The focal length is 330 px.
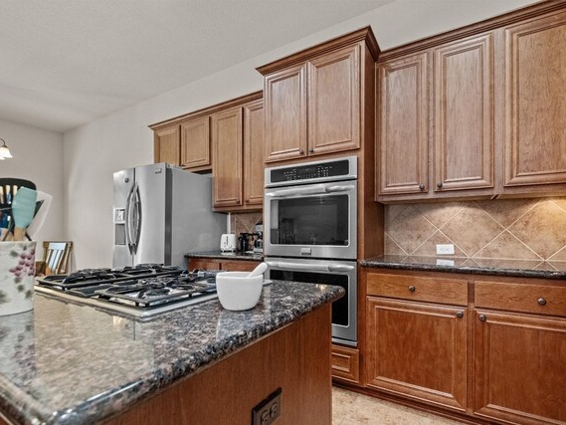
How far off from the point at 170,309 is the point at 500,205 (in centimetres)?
225

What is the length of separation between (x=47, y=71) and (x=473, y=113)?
4213 millimetres

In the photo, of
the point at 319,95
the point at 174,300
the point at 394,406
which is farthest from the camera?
the point at 319,95

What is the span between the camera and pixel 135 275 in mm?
1285

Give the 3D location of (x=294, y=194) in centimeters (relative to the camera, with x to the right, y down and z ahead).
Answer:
(9, -13, 241)

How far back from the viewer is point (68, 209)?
552 centimetres

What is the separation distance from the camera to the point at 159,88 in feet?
13.6

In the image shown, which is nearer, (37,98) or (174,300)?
(174,300)

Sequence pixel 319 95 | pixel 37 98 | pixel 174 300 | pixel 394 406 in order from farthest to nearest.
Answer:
pixel 37 98
pixel 319 95
pixel 394 406
pixel 174 300

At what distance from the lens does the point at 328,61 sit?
7.62ft

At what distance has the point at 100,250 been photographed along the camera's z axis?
15.9 ft

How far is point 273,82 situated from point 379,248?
1544mm

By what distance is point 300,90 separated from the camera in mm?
2458

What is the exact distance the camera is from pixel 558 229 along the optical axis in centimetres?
201

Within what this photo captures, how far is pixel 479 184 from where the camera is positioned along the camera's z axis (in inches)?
78.6

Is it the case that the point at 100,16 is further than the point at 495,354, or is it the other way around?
the point at 100,16

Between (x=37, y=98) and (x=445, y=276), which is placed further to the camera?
(x=37, y=98)

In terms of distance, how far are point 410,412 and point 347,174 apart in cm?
151

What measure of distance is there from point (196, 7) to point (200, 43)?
0.54 m

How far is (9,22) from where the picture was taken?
111 inches

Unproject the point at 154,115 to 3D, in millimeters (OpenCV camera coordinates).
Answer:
(-1691, -1277, 4379)

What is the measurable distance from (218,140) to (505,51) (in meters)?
2.45

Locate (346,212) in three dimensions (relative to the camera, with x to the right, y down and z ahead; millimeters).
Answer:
(431, 0, 2196)
